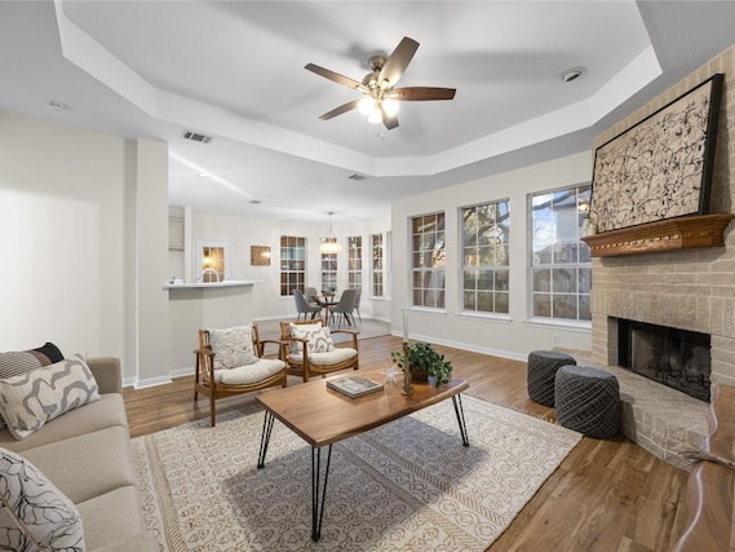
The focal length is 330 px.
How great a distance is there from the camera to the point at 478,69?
277 centimetres

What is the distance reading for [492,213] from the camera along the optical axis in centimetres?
506

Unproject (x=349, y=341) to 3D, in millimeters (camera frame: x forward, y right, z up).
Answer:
(5655, -316, -1134)

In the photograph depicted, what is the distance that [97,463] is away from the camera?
4.63 feet

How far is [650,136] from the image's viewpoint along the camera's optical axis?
274 cm

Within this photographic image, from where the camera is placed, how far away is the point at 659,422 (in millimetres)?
2230

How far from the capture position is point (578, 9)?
217 centimetres

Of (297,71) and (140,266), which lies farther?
(140,266)

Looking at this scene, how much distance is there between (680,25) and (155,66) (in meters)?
3.70

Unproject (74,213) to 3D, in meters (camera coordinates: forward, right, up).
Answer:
(3.29, -2.99, 0.63)

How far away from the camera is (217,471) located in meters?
2.06

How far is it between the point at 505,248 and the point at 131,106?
4728mm

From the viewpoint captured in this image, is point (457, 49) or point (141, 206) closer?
point (457, 49)

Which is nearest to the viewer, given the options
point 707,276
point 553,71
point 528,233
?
point 707,276

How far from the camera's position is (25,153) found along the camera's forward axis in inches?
120

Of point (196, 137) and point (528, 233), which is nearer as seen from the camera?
point (196, 137)

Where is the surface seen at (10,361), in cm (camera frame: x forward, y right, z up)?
(183, -202, -48)

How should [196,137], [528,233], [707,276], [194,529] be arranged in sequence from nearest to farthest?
[194,529] → [707,276] → [196,137] → [528,233]

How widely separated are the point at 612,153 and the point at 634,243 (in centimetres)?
98

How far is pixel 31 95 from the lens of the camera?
264 centimetres

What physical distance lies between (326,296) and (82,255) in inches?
186

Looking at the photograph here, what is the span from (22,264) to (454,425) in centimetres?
419

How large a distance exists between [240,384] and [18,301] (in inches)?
93.3
